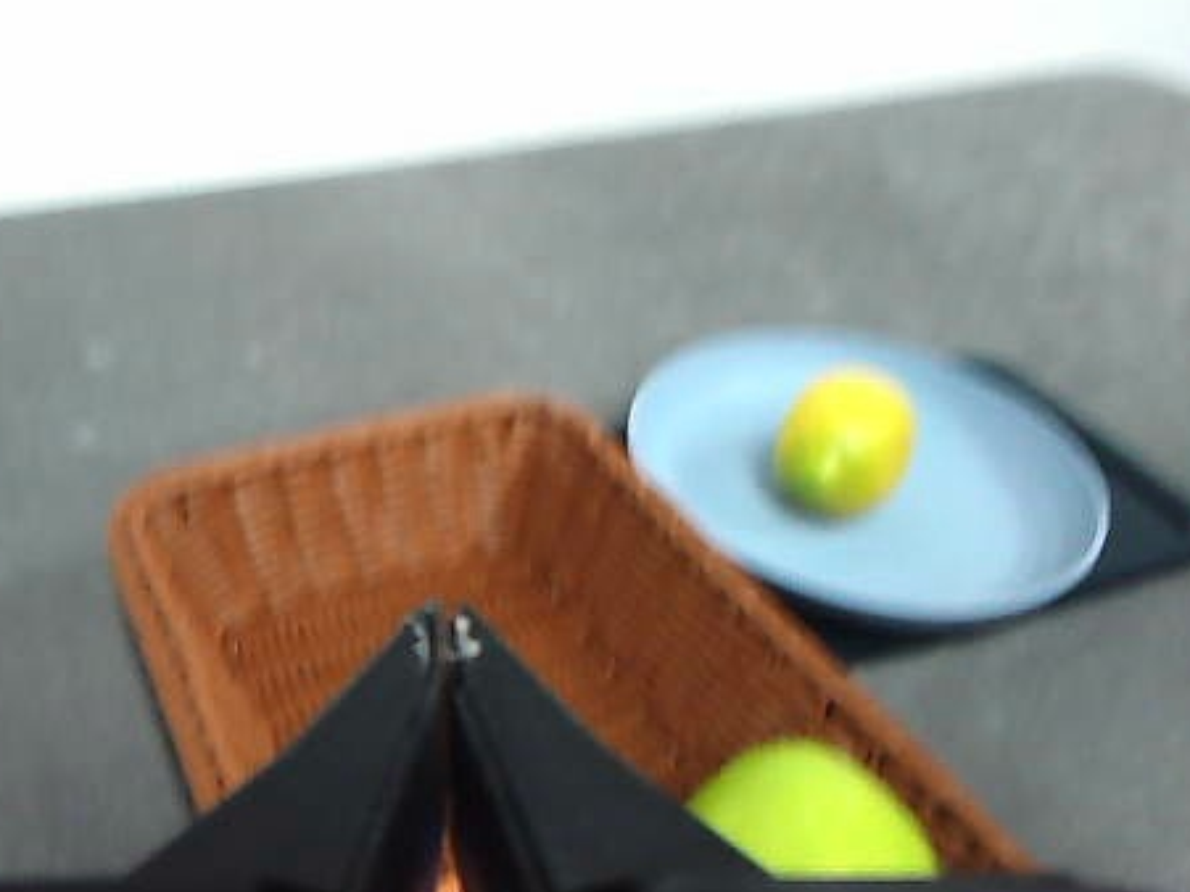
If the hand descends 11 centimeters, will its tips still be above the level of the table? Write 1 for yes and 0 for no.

1

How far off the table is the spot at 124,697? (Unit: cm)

0 centimeters

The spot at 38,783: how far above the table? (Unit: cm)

0 centimeters

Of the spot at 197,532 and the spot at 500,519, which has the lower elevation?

the spot at 500,519

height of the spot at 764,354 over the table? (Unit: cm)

2 centimeters

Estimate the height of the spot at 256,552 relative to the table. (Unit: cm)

3 centimeters

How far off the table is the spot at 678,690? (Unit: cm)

2 centimeters

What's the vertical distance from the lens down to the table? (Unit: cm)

33 centimeters

